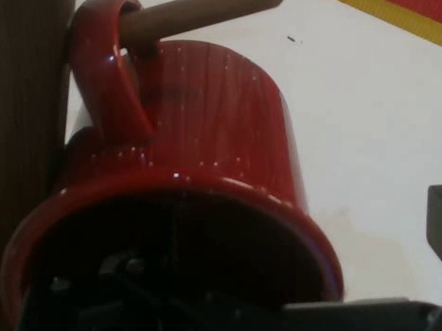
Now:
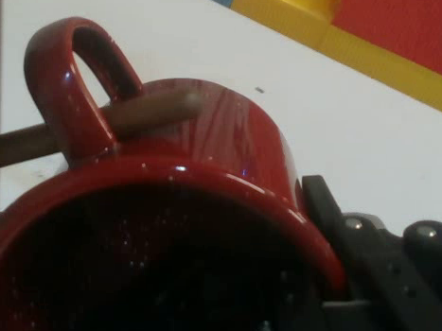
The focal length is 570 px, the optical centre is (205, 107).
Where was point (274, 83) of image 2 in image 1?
[305, 33]
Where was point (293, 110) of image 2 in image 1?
[326, 58]
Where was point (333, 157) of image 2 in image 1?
[368, 102]
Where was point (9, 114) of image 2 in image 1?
hidden
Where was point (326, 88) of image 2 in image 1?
[356, 38]
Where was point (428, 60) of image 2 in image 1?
out of view
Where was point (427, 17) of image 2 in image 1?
out of view
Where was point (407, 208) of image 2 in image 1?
out of view
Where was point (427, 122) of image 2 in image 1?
out of view
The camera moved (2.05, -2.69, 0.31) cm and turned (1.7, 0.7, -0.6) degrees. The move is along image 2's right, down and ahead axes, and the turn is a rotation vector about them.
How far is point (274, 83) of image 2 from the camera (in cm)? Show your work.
Match in image 1: (305, 33)
Lens distortion: small
Without the rotation = (305, 33) rotated by (-1.7, -0.7, 0.6) degrees = (298, 51)
Disparity in y = 51 - 83 = -32 px
Pixels from centre = 51 - 107 = -56 px
Depth = (focal length * move down - pixels from centre * move ahead) / disparity = (570 * (-2.69) - (-56) * 0.31) / (-32) = (-1533.3 - (-17.36)) / (-32) = -1515.94 / (-32) = 47.4 cm
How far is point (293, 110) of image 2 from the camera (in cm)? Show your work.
Match in image 1: (326, 58)
Lens distortion: small
Without the rotation = (326, 58) rotated by (-1.7, -0.7, 0.6) degrees = (319, 76)
Disparity in y = 76 - 110 = -34 px
Pixels from centre = 76 - 107 = -31 px
Depth = (focal length * move down - pixels from centre * move ahead) / disparity = (570 * (-2.69) - (-31) * 0.31) / (-34) = (-1533.3 - (-9.61)) / (-34) = -1523.69 / (-34) = 44.8 cm
